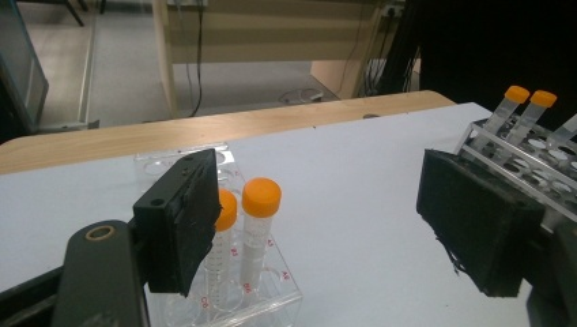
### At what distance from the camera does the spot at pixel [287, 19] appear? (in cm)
Its depth is about 149.6 centimeters.

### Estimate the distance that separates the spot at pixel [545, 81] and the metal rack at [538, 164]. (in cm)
My estimate is 90.9 centimeters.

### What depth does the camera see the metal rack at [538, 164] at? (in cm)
Roughly 32.4 centimeters from the viewpoint.

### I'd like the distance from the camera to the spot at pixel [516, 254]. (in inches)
Estimated at 2.7 inches.

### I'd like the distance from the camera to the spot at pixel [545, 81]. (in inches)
Looks like 38.3 inches.

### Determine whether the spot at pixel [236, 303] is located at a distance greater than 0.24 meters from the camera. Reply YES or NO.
NO.

